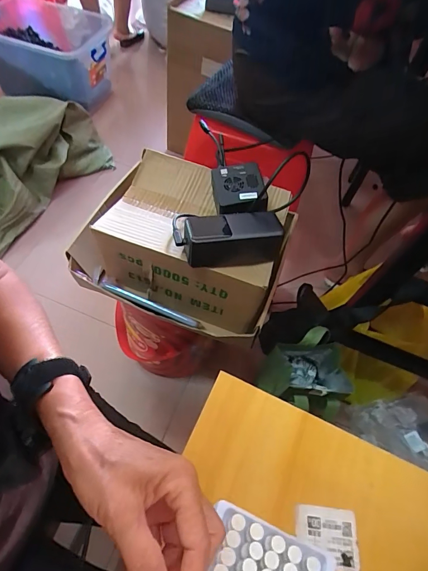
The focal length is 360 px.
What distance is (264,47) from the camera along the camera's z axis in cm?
56.0

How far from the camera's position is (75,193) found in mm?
1151

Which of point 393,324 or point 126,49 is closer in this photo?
point 393,324

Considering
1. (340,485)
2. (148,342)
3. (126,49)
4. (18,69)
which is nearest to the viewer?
(340,485)

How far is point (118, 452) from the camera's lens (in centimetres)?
22.2

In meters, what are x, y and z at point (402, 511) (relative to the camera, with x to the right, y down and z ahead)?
(0.189, 0.226, 0.365)

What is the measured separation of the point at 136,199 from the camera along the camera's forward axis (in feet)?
1.830

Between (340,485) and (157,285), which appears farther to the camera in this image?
(157,285)

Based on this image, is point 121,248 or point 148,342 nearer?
point 121,248

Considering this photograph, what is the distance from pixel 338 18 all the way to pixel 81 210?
855mm

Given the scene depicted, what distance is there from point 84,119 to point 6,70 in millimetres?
313

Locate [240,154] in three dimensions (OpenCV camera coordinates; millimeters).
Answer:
(50, -246, 668)

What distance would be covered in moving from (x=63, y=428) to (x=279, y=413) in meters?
0.235

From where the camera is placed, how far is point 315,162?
1.457 meters

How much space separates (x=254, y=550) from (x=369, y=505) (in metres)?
0.151

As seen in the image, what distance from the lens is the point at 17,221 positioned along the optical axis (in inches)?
39.98

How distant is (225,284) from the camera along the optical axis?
0.493m

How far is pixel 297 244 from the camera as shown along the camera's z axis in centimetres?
114.6

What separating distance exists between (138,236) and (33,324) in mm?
229

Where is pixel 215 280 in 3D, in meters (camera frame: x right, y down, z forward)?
(0.002, -0.008, 0.492)

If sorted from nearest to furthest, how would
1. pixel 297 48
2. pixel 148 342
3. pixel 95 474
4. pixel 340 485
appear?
pixel 95 474, pixel 340 485, pixel 297 48, pixel 148 342

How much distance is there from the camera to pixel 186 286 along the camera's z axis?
21.05 inches

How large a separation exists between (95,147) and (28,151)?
9.92 inches
